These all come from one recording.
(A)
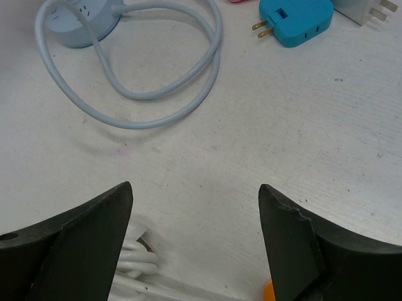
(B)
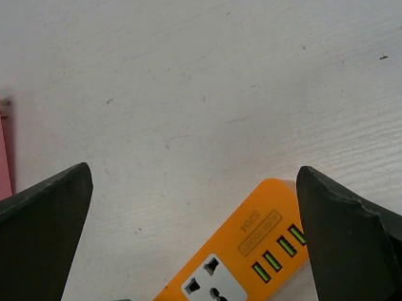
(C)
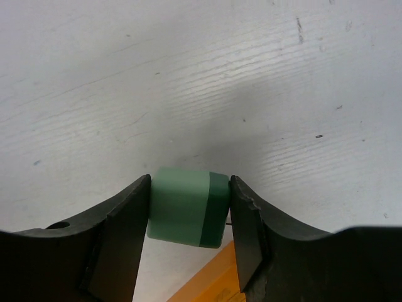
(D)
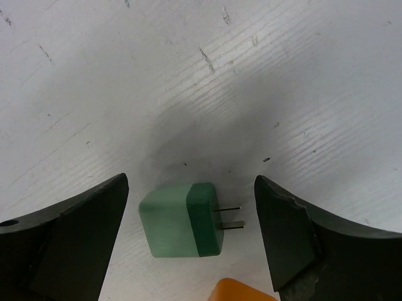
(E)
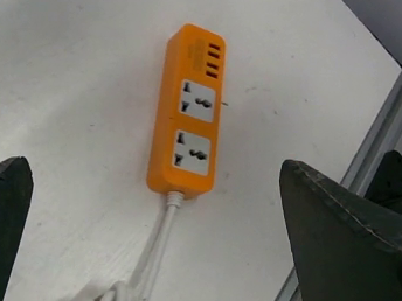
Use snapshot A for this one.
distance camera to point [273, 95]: 26.0 cm
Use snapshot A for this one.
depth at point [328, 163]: 22.4 cm
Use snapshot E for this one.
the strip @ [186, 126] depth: 39.2 cm
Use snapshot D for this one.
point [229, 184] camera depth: 16.0 cm
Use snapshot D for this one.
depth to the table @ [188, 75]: 14.6 cm
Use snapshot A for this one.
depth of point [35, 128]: 33.6 cm
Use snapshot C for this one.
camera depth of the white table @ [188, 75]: 17.0 cm
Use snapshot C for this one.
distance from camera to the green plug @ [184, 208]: 13.5 cm
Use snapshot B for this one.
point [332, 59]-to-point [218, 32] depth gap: 4.6 cm
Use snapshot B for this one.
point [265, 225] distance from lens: 21.7 cm
